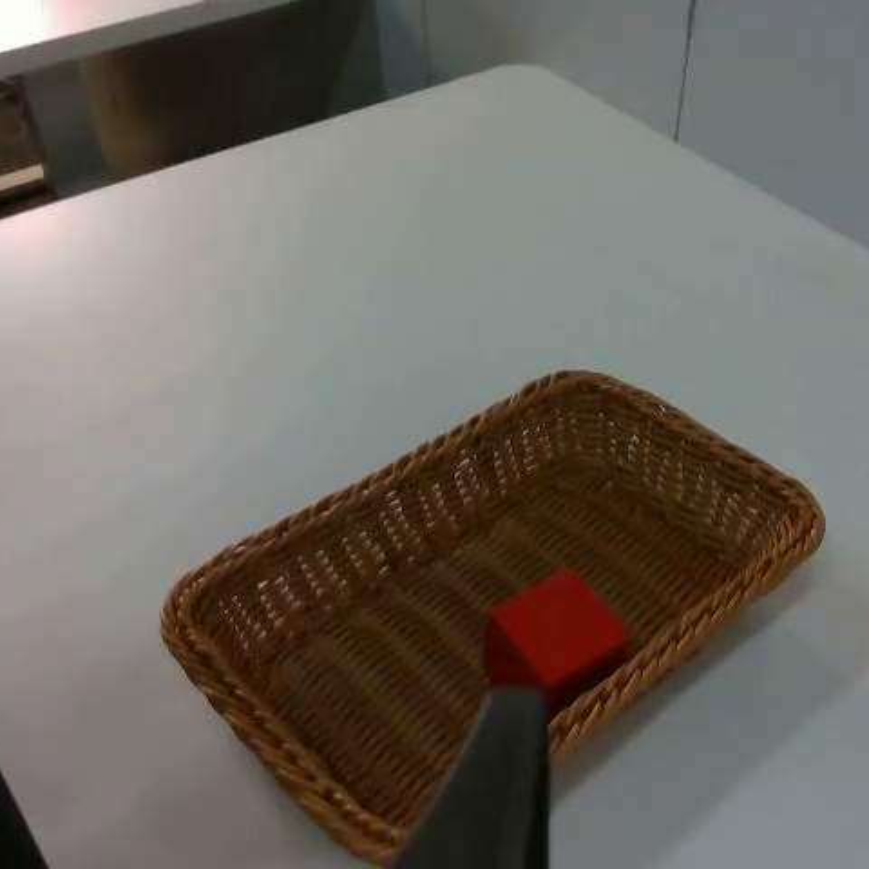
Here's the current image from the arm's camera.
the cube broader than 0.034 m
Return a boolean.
True
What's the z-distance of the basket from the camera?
Maybe 0.558 m.
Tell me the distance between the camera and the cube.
The cube sits about 0.502 m away.
